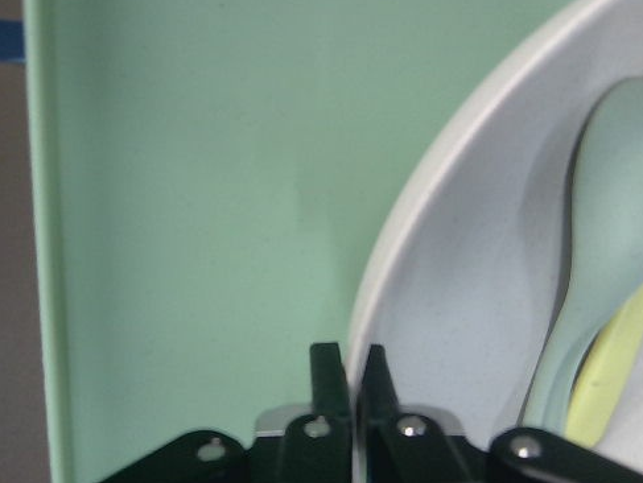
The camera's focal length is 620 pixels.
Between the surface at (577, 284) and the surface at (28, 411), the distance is 17 cm.
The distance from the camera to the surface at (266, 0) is 18 cm.
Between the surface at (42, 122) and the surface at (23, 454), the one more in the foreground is the surface at (42, 122).
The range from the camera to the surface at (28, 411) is 19 cm.
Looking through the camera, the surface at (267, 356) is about 23 cm away.
